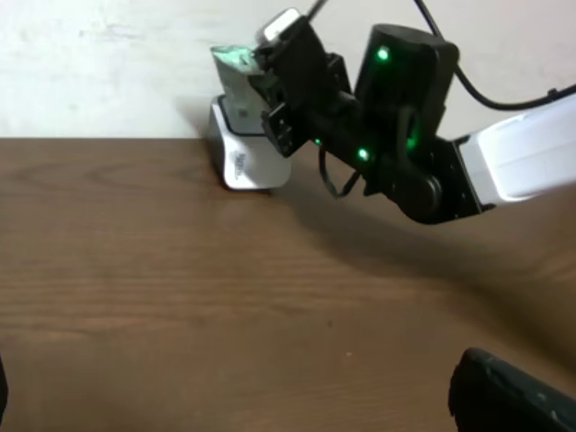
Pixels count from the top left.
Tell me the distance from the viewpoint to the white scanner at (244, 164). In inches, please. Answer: Approximately 22.2 inches.
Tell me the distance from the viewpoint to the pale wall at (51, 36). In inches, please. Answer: Approximately 21.2 inches.
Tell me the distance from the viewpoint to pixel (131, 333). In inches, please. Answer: Approximately 15.0 inches.
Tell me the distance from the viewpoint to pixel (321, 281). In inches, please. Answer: Approximately 19.4 inches.
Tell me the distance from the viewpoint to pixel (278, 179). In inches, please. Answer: Approximately 23.4 inches.
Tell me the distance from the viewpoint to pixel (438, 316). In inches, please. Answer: Approximately 19.4 inches.
